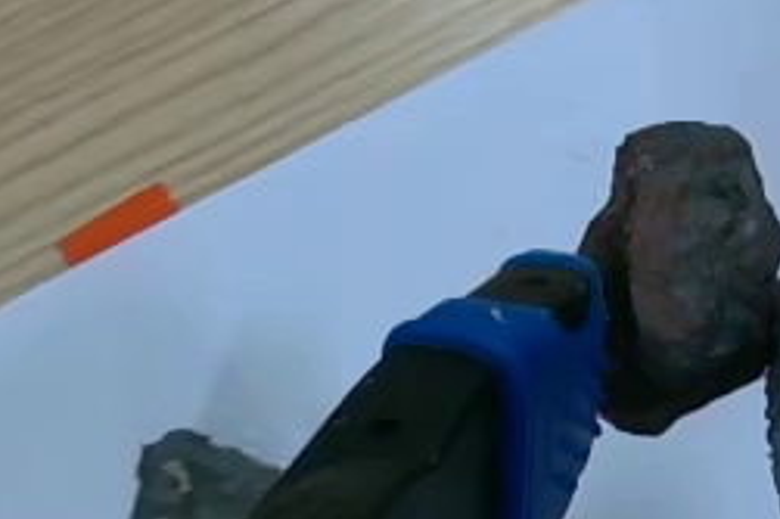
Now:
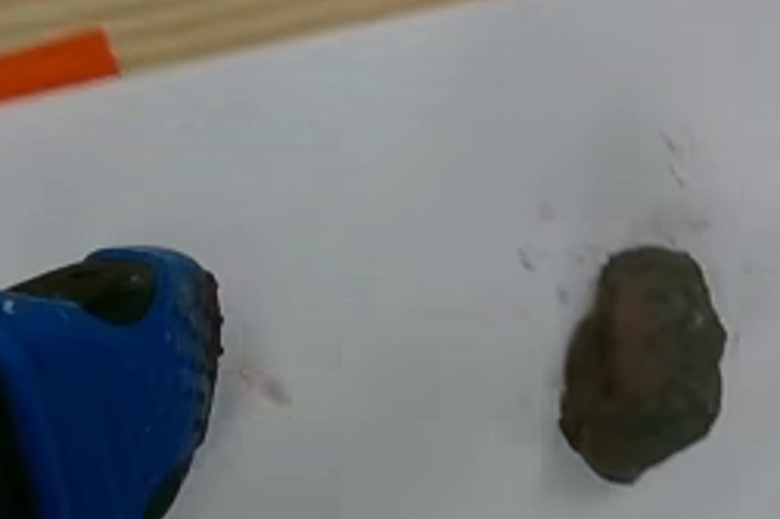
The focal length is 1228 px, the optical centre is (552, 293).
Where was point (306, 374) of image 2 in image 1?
hidden
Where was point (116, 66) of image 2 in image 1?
[174, 206]
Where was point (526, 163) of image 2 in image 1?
[503, 192]
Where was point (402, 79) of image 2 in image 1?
[391, 155]
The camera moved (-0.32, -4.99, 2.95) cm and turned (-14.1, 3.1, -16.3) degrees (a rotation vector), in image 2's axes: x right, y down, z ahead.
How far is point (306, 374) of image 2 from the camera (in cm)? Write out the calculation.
Match in image 1: hidden, so can't triangulate
Depth by eye ≈ 16.3 cm
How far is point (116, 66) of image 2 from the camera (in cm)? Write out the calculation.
Match in image 1: (174, 206)
Lens distortion: small
With the camera's turn undone = (174, 206) rotated by (14.1, -3.1, 16.3) degrees = (163, -234)
Parallax in y = -234 - 66 = -300 px
Pixels from centre = -234 - 293 = -527 px
Depth = (focal length * move down - pixels from centre * move ahead) / parallax = (1228 * (-4.99) - (-527) * 2.95) / (-300) = (-6127.72 - (-1554.65)) / (-300) = -4573.07 / (-300) = 15.2 cm
